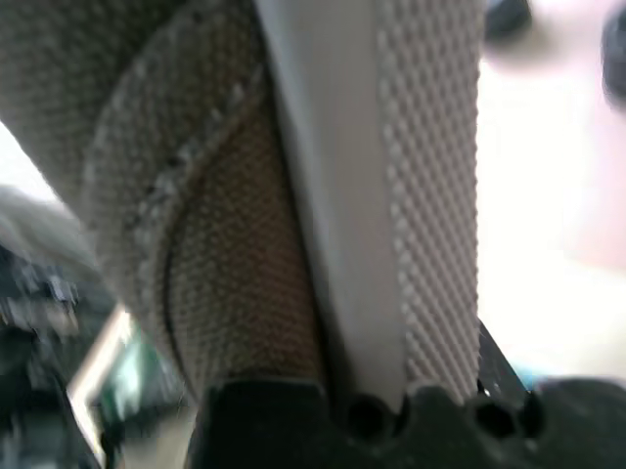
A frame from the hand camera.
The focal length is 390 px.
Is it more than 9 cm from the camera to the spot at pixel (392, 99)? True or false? false
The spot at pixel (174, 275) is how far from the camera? 6.2 cm
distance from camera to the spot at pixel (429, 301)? 7.0 cm
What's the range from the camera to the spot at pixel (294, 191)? 6.3 cm
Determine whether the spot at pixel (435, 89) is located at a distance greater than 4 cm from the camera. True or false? true
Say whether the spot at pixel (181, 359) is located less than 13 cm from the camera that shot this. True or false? true
